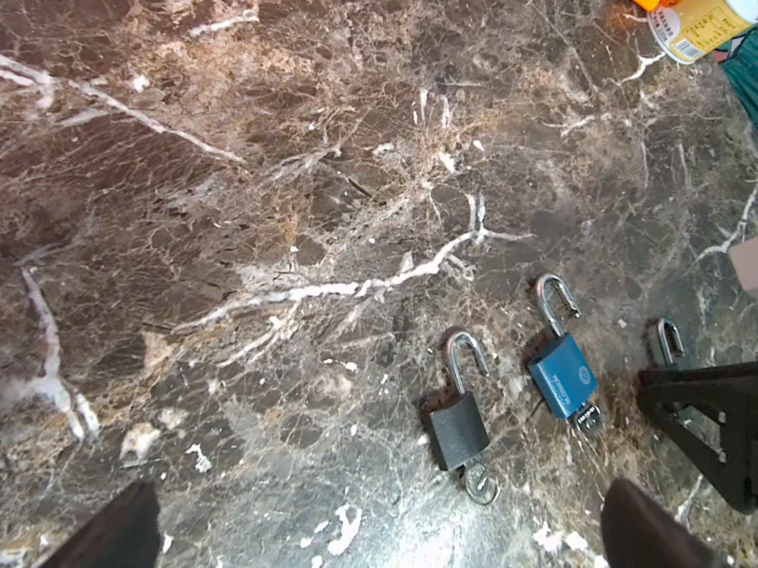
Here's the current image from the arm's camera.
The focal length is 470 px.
Relative to the jaws, the side-to-side position of the black padlock located at <461, 439> is 1.9 in to the right.
The black padlock located at <461, 439> lies ahead of the gripper tips, along the gripper axis, by 4.5 in.
The forward offset of the blue padlock located at <564, 376> from the gripper's fingertips along the gripper's axis is 6.1 in.
To bring the tool in line with the blue padlock located at <564, 376>, nudge it right.
